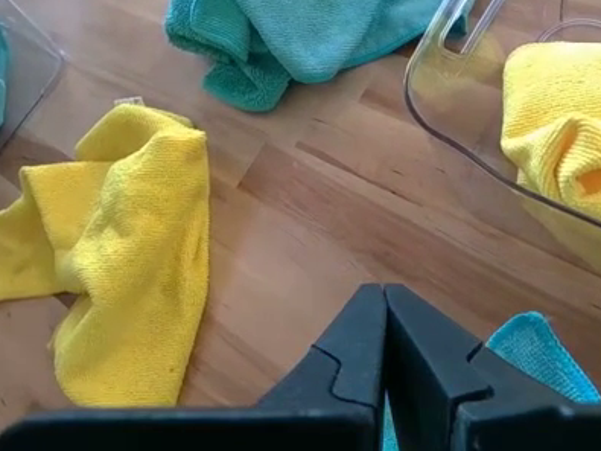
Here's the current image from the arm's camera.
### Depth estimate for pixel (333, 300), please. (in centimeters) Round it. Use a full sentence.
Pixel (333, 300) has a depth from the camera of 29 cm.

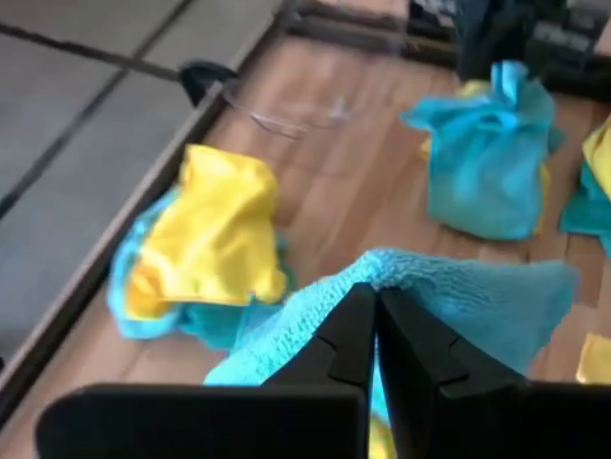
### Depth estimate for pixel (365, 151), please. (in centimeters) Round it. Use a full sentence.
Pixel (365, 151) has a depth from the camera of 56 cm.

